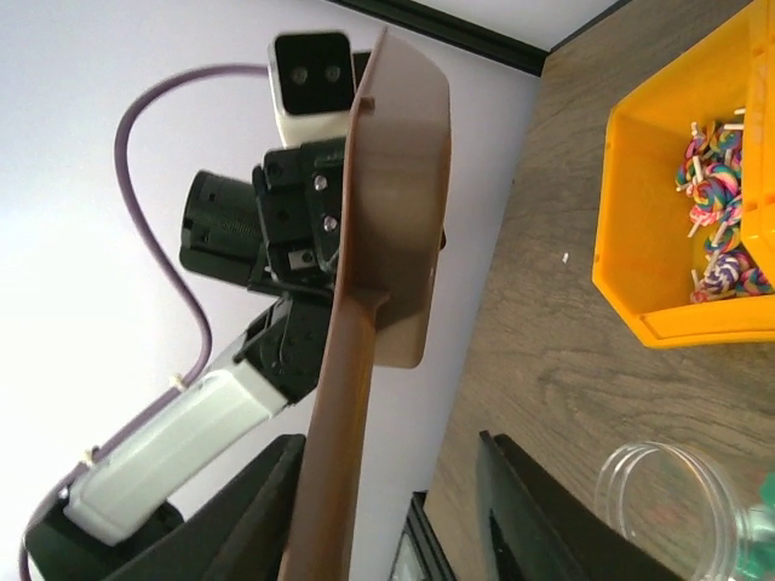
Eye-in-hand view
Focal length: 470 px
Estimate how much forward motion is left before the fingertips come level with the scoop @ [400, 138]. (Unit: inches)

1.7 in

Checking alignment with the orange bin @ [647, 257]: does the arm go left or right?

right

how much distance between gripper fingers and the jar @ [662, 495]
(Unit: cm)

32.8 cm

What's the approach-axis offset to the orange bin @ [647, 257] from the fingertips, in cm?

25.1 cm

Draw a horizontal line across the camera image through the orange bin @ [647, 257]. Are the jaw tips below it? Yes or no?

yes

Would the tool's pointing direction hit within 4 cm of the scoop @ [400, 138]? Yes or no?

no

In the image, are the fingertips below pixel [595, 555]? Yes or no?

no

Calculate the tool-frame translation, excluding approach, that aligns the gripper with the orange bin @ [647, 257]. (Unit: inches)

right: 7.3 in, down: 2.0 in

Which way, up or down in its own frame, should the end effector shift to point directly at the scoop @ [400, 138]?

up

